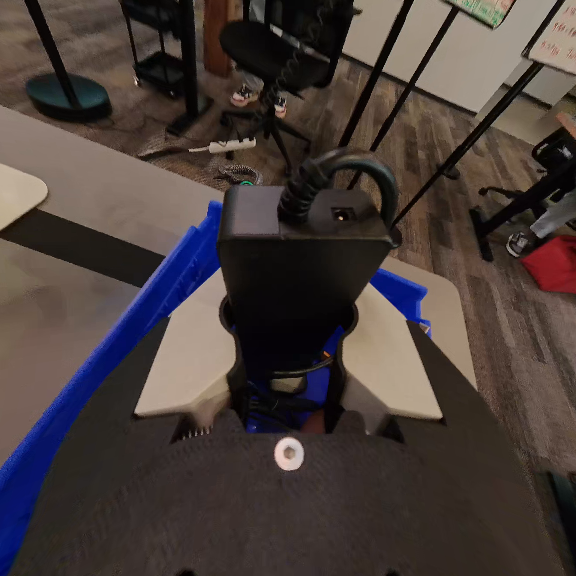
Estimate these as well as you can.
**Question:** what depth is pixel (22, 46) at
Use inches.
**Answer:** Pixel (22, 46) sits about 61.9in away.

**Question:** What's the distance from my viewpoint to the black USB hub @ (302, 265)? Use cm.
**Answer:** Roughly 7.1cm from the viewpoint.

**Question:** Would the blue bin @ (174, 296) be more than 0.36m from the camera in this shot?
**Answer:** Nope.

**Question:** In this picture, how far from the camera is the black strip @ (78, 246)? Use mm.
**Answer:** About 263mm.

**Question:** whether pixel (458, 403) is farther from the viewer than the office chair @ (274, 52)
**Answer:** Nope.

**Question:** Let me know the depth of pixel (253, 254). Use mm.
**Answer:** About 66mm.

